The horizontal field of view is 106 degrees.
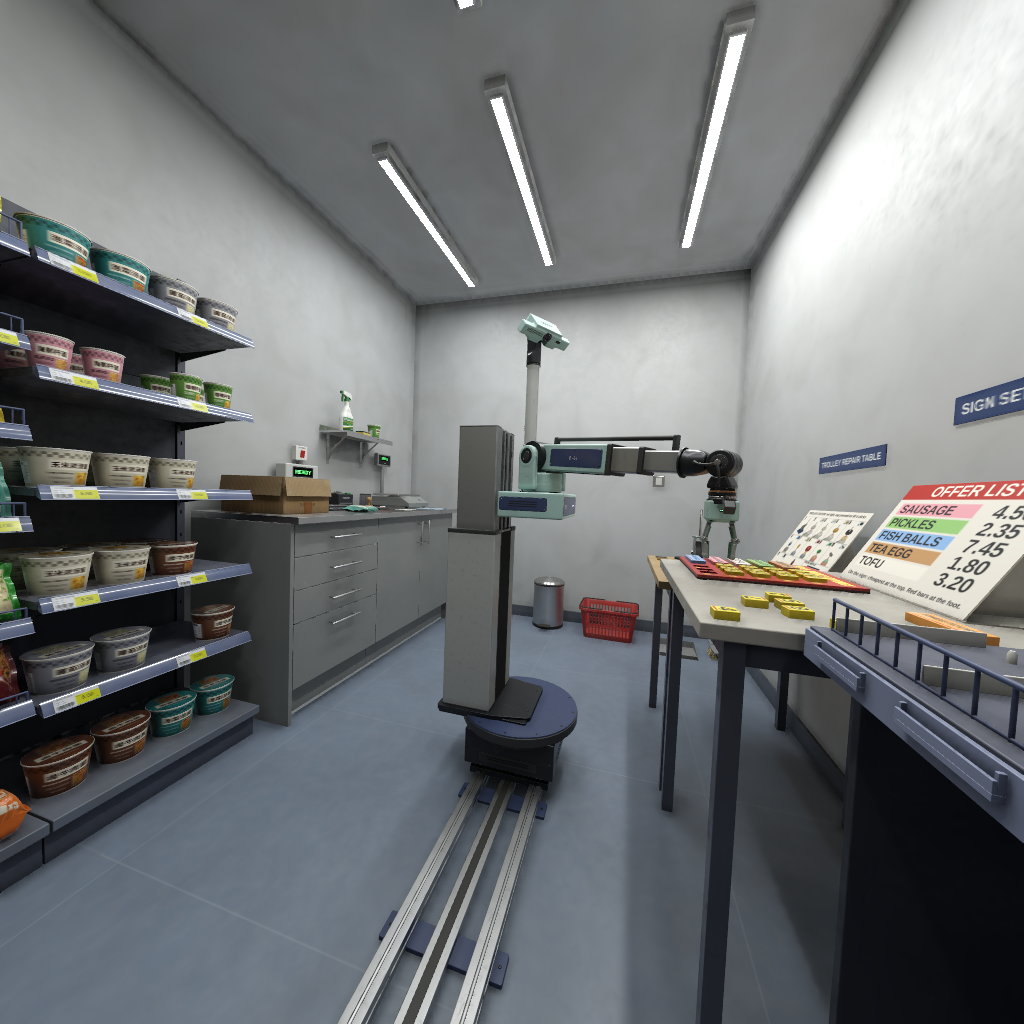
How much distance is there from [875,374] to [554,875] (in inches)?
73.59

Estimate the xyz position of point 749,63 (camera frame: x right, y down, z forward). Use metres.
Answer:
(0.923, -1.744, 1.499)

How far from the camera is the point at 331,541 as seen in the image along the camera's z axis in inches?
73.20

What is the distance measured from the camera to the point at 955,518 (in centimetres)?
84.1

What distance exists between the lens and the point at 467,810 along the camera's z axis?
1215 mm

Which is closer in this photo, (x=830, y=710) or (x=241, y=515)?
(x=830, y=710)

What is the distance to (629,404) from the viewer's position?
10.038 ft

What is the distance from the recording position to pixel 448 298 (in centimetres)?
340.0

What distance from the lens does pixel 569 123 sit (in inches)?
69.61

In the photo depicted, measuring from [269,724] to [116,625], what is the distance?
70.7 centimetres

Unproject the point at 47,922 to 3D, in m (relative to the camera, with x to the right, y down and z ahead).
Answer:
(-1.082, 0.957, 0.899)

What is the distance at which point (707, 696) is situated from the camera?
2.07 meters

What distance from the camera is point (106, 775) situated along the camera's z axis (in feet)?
3.88

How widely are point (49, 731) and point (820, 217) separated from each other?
3.72 meters

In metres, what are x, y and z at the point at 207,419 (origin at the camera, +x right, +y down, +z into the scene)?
(-1.236, -0.376, 1.566)

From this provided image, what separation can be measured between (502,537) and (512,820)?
3.005ft

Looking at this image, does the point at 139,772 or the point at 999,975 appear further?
the point at 139,772

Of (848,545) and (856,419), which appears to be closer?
(848,545)

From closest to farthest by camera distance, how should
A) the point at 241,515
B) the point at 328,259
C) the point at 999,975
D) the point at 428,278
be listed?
the point at 999,975 < the point at 241,515 < the point at 328,259 < the point at 428,278

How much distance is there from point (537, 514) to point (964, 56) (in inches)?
65.70

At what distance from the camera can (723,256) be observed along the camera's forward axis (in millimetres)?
2674

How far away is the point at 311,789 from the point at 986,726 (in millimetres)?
1670

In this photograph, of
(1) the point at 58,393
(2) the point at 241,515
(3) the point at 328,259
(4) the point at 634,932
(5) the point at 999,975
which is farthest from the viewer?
(3) the point at 328,259
